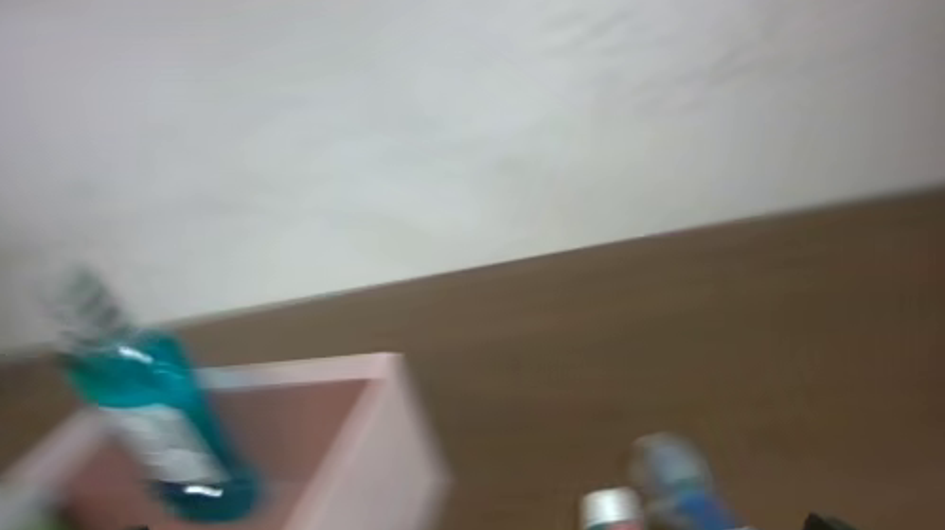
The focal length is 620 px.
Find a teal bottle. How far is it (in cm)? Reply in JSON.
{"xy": [127, 364], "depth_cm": 32.3}
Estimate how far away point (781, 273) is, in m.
0.478
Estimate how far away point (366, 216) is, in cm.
63.5
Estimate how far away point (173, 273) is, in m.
0.705
